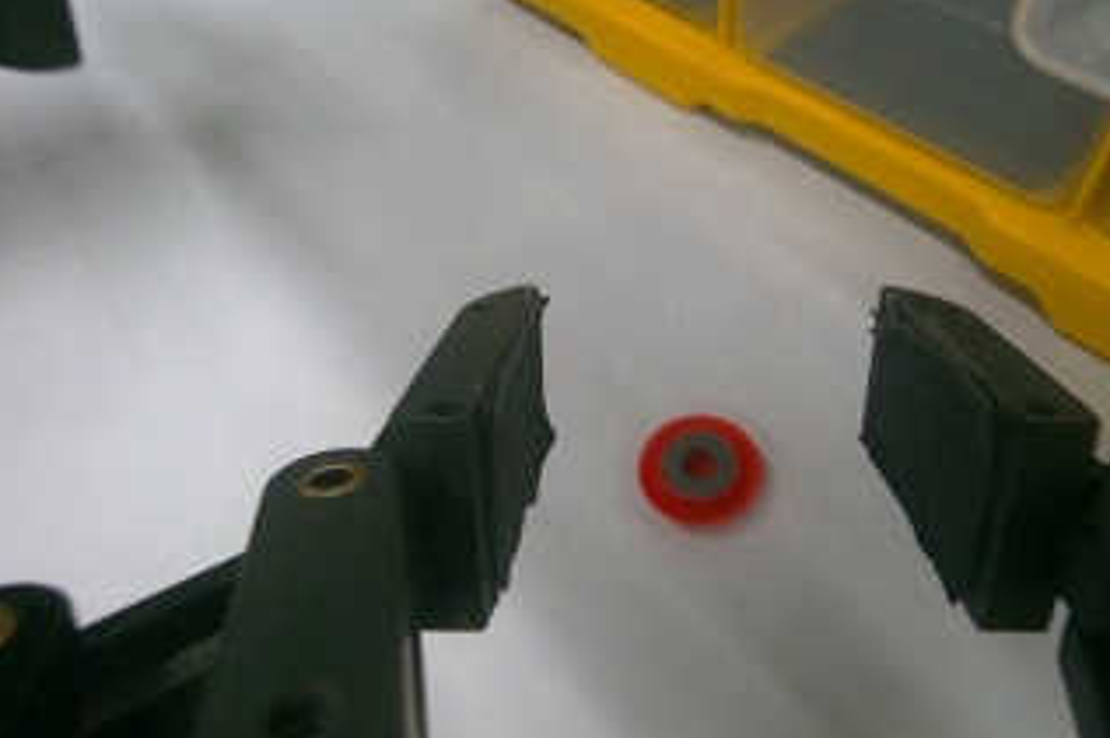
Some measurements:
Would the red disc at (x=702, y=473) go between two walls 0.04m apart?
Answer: Yep
